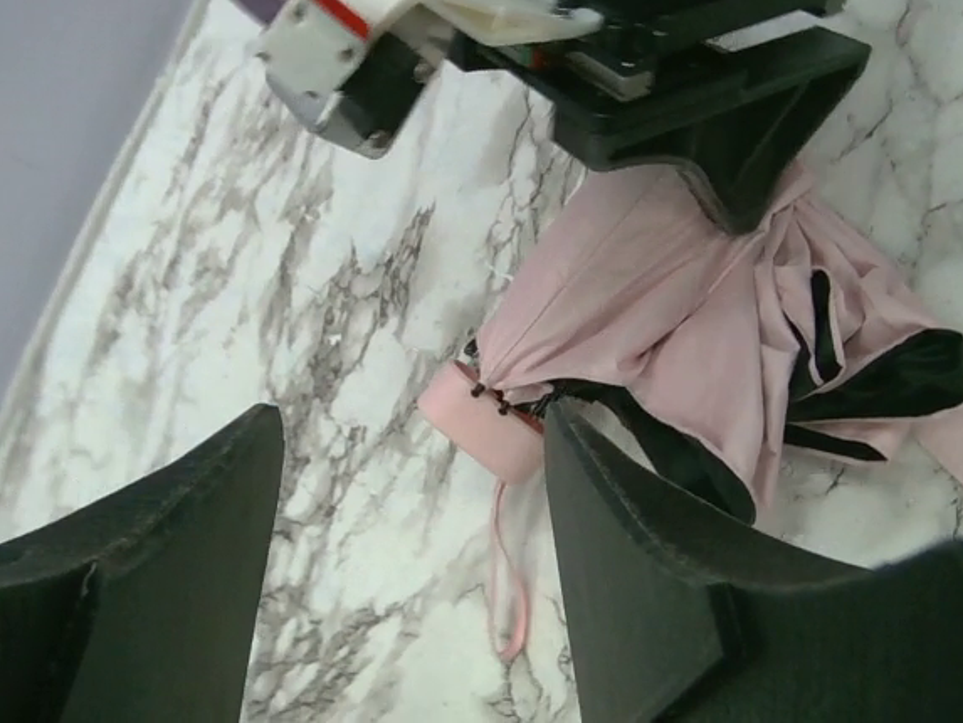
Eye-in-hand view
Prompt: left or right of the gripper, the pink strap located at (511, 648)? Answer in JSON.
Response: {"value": "right"}

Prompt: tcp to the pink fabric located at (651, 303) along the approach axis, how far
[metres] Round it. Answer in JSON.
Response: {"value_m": 0.09}

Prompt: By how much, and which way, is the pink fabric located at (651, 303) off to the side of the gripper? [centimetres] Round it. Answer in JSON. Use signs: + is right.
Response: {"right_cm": 8}

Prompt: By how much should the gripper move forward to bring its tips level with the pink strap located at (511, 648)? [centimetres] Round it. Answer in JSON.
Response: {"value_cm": 1}

